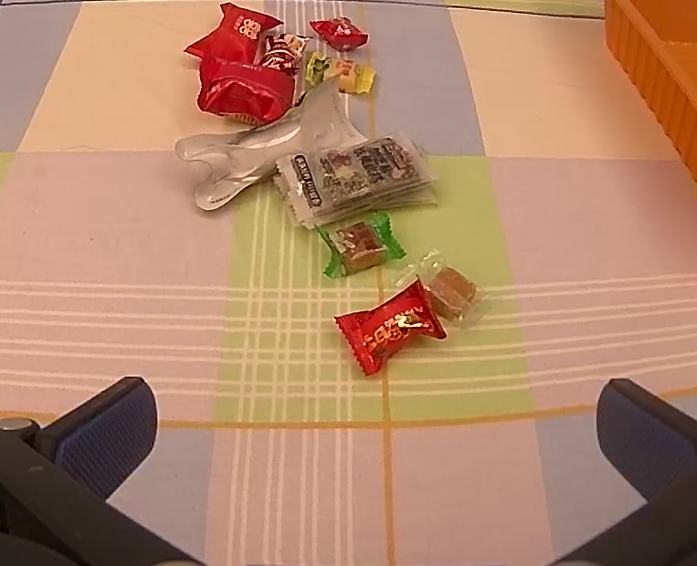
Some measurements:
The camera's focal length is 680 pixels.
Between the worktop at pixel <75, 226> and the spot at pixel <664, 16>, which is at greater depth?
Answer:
spot at pixel <664, 16>
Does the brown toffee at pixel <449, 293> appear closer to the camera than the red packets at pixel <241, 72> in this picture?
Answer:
yes
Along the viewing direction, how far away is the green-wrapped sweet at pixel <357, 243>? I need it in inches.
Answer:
13.6
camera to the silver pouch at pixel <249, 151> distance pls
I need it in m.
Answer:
0.364
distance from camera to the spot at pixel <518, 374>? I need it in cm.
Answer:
32.3
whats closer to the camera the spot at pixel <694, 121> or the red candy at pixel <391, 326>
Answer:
red candy at pixel <391, 326>
